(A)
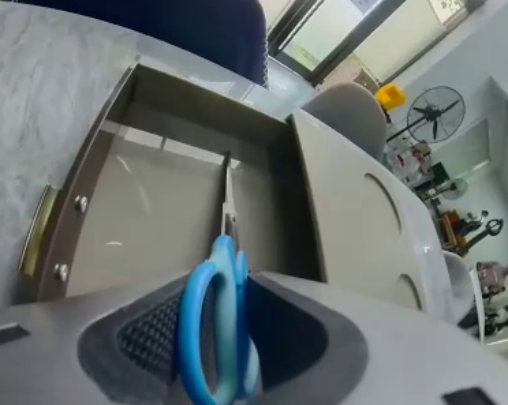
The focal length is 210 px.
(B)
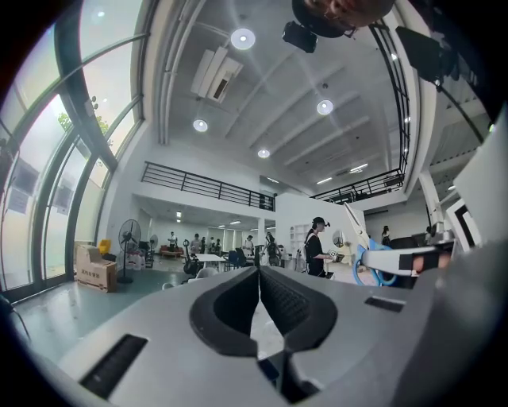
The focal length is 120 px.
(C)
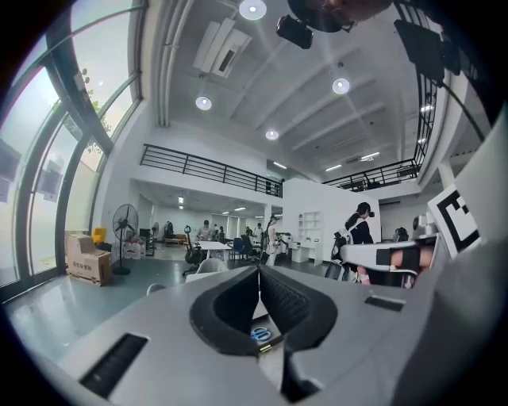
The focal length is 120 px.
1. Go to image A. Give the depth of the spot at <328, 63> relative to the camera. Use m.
The camera is 2.16m from the spot at <328, 63>.
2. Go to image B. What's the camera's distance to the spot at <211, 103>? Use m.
That's 3.41m.
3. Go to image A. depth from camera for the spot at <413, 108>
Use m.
I'd say 1.87m.
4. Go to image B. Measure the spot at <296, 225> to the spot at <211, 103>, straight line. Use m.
They're about 5.62m apart.
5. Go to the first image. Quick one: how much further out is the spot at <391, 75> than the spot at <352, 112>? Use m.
Roughly 1.91m.
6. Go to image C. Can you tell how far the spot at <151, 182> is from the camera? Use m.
Somewhere near 2.85m.
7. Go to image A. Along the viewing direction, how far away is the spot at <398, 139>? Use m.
I'd estimate 2.77m.
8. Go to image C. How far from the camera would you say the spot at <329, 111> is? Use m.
3.65m or so.
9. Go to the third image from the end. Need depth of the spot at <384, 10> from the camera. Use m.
Roughly 1.48m from the viewpoint.
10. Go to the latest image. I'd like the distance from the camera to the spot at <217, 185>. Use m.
I'd say 3.93m.
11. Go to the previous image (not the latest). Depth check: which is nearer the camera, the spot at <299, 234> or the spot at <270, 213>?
Looks like the spot at <299, 234>.
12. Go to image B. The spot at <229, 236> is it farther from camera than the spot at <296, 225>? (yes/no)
yes
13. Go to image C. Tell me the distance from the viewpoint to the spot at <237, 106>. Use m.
Approximately 3.93m.
